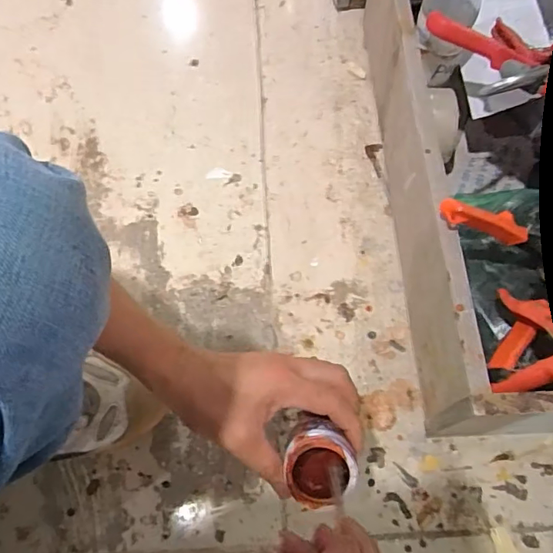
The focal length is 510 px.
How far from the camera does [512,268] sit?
0.553 meters

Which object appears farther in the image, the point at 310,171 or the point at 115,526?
the point at 310,171

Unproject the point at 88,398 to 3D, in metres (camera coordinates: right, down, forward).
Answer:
(-0.189, 0.122, 0.511)

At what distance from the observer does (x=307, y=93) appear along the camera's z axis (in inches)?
29.14

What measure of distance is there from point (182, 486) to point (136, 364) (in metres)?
0.212

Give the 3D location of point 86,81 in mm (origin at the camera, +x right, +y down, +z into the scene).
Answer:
(-279, -287, 749)

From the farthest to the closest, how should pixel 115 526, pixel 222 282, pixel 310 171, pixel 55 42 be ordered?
pixel 55 42, pixel 310 171, pixel 222 282, pixel 115 526

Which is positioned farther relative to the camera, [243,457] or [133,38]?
[133,38]

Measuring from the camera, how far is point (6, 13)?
2.649 ft

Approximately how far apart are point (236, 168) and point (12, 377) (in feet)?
1.798

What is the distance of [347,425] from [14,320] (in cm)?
28.2

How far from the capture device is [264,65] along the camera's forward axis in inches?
29.94

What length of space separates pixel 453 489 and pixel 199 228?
16.40 inches

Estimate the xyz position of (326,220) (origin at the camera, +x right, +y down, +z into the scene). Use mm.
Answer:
(65, -72, 655)

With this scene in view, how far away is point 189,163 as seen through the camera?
0.691 m

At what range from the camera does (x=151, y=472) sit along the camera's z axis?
0.535 metres

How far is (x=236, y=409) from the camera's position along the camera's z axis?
37.1 cm

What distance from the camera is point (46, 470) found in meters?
0.536

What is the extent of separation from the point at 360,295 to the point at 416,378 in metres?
0.115

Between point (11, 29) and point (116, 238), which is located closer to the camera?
point (116, 238)

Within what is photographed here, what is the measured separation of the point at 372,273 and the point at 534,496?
0.289 m

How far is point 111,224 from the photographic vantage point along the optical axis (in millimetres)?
656

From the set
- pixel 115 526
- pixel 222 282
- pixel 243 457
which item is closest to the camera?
pixel 243 457
